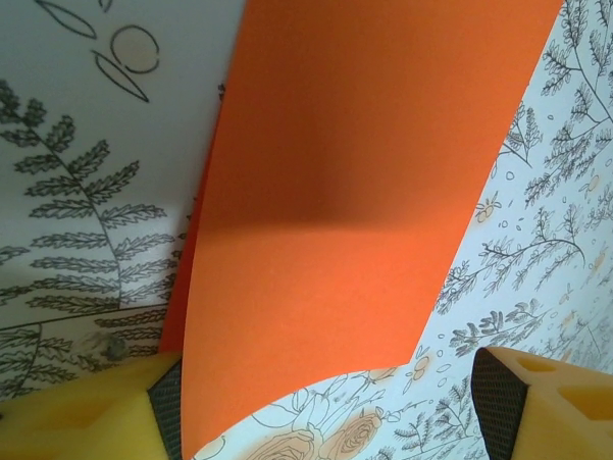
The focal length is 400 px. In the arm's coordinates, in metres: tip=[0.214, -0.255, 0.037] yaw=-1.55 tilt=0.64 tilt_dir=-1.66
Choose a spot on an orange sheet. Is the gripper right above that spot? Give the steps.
Orange sheet: at (377, 87)
Spot straight below the gripper: (288, 315)
Gap right in the image: about 0.029 m
Gap up in the image: about 0.057 m
Image right, in the arm's axes = (cos(yaw), sin(yaw)) = (cos(-1.55), sin(-1.55)) = (0.021, -1.000)
Image up, in the arm's axes = (-sin(yaw), cos(yaw)) = (1.000, 0.021)
Move = gap right * image right + gap up * image up = 0.029 * (0.021, -1.000) + 0.057 * (1.000, 0.021) = (0.058, -0.028) m
Target = tip + move = (0.214, -0.255) + (0.058, -0.028) = (0.272, -0.283) m
Length of the move = sqrt(0.058^2 + (-0.028)^2) = 0.064 m
Lined up (within 0.02 m)? 0.064 >= 0.02, so no
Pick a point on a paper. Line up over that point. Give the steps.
Paper: at (118, 57)
Spot straight below the gripper: (288, 315)
Gap right in the image: about -0.025 m
Gap up in the image: about 0.069 m
Image right, in the arm's axes = (cos(yaw), sin(yaw)) = (cos(-1.55), sin(-1.55)) = (0.021, -1.000)
Image up, in the arm's axes = (-sin(yaw), cos(yaw)) = (1.000, 0.021)
Move = gap right * image right + gap up * image up = -0.025 * (0.021, -1.000) + 0.069 * (1.000, 0.021) = (0.068, 0.026) m
Target = tip + move = (0.214, -0.255) + (0.068, 0.026) = (0.282, -0.229) m
Length of the move = sqrt(0.068^2 + 0.026^2) = 0.073 m
Lined up to begin with (within 0.02 m)? 0.073 >= 0.02, so no
